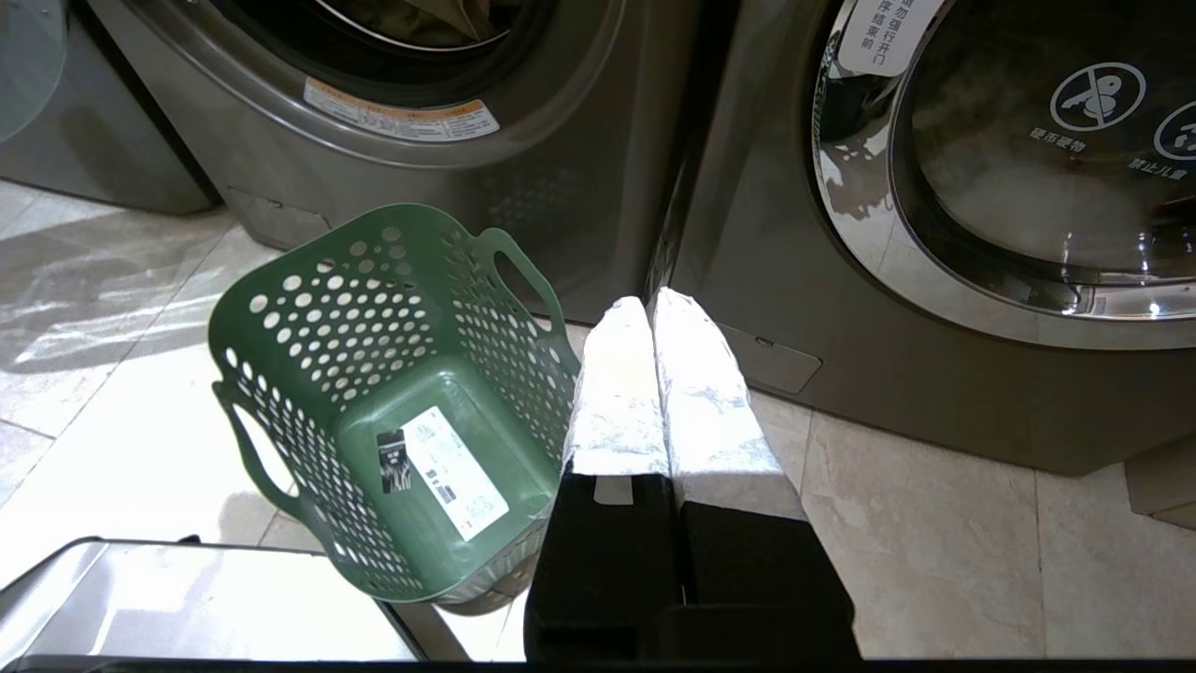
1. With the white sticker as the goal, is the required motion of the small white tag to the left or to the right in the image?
Left.
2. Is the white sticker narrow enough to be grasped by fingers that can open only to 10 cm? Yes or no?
Yes.
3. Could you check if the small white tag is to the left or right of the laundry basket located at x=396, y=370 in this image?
Right.
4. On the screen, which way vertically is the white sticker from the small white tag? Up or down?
Down.
